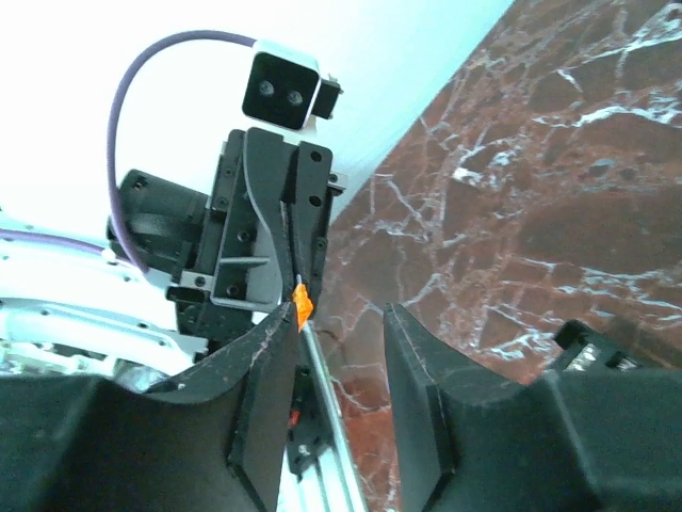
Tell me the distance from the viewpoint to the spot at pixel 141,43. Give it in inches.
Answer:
about 21.6 in
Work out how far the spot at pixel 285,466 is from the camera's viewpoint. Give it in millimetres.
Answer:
about 486 mm
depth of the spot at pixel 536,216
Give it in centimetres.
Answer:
about 39.3 cm
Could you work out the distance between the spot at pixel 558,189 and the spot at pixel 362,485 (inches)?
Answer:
about 13.1 in
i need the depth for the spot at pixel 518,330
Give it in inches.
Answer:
about 13.8 in
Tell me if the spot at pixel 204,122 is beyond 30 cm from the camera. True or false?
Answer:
true
